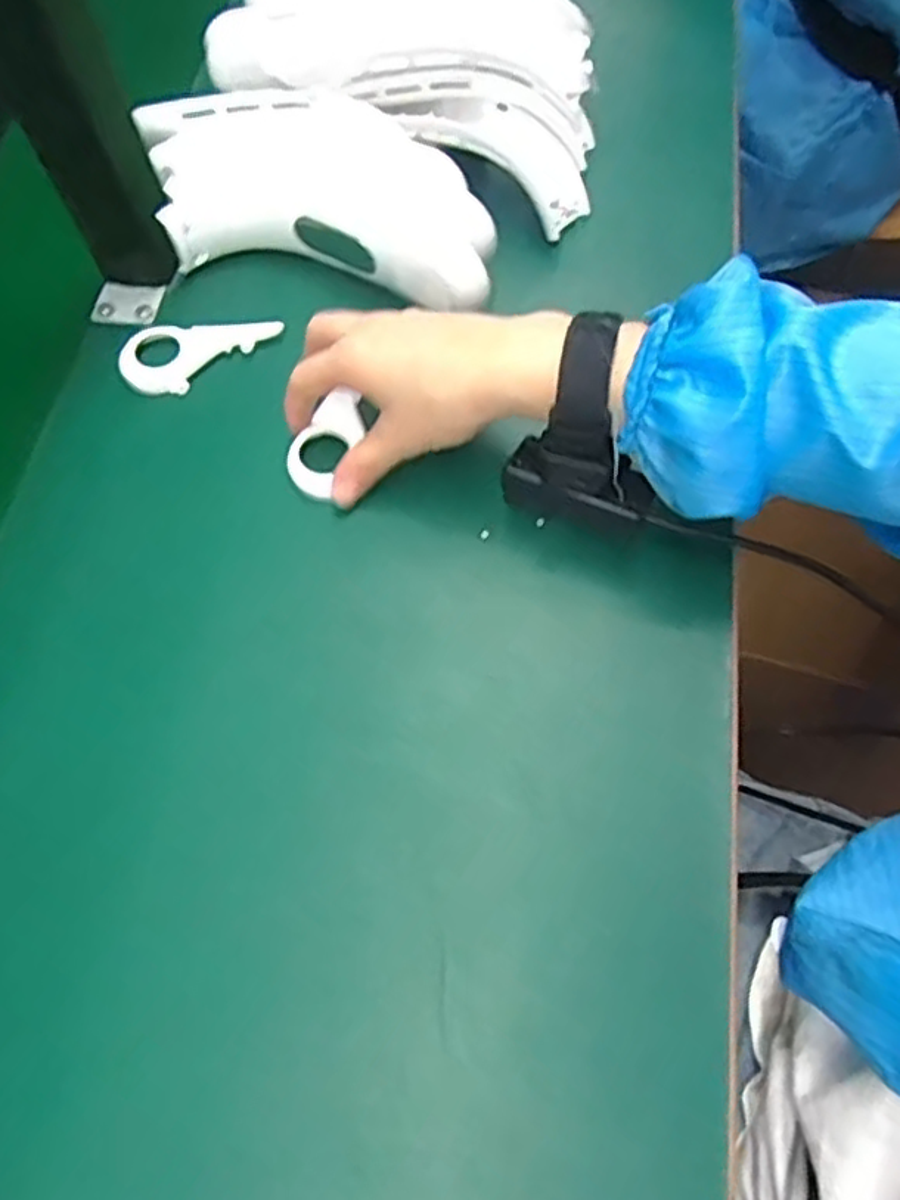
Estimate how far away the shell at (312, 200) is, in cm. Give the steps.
Endpoints: (153, 170), (491, 219)
True size ≈ 20.9 cm
Size in the image = √((491 - 153)² + (219 - 170)²) = 342 px
Focal length ≈ 840 px
Distance from the camera = focal length · true size / size in the image = 840 · 20.9 / 342 = 51.3 cm
